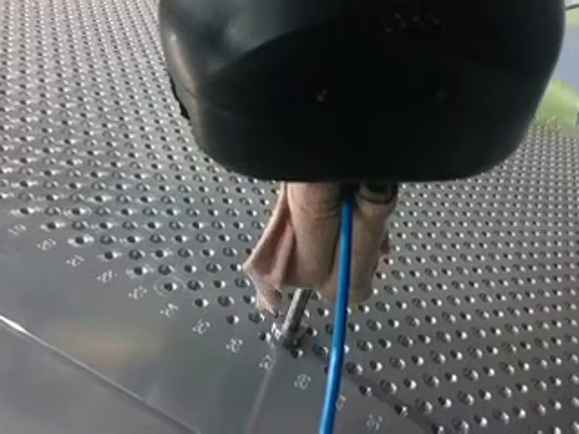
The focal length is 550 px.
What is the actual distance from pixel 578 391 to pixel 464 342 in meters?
0.071

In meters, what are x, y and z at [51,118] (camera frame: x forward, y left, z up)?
(0.422, 0.179, 0.074)

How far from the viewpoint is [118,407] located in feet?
0.778

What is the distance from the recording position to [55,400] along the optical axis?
0.762 feet

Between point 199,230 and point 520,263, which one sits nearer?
point 199,230

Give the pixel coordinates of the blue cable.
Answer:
[341, 272]

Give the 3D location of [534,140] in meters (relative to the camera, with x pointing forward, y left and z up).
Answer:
(0.684, -0.305, 0.096)

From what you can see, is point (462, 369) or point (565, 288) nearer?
point (462, 369)

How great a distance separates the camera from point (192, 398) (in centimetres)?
25.0

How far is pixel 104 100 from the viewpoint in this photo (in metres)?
0.468

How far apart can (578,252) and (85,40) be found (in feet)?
1.661

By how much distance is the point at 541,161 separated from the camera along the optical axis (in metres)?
0.631

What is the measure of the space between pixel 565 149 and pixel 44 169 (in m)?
0.604

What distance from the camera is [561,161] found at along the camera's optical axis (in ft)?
2.116

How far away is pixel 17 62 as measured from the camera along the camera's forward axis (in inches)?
19.01

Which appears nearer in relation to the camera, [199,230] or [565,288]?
[199,230]

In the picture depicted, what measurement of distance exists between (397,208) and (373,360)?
0.177m

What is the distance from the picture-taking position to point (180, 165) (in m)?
0.414
